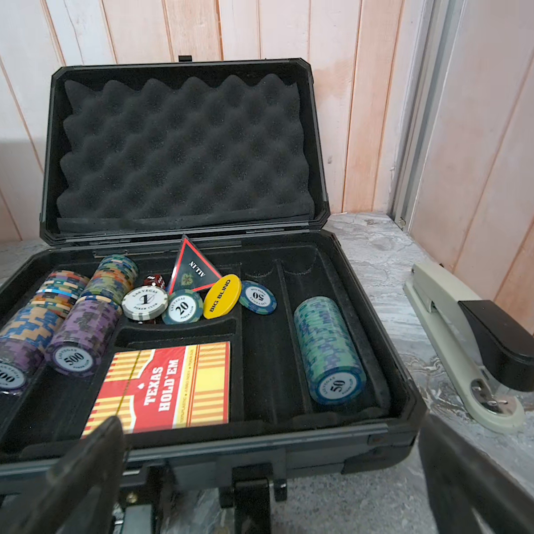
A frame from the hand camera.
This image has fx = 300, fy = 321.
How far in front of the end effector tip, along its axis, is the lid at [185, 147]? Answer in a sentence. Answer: I'd say 343 mm.
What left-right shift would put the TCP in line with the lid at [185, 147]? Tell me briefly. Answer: For the lid at [185, 147]: 117 mm left.
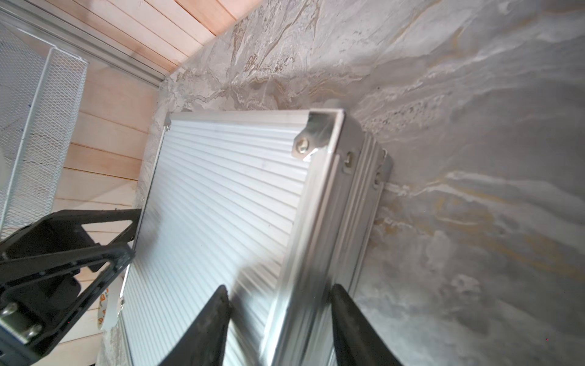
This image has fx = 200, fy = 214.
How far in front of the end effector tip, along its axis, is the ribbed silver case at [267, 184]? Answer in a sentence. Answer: I'd say 21 mm.
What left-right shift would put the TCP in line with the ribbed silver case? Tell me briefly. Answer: For the ribbed silver case: 7 mm left.
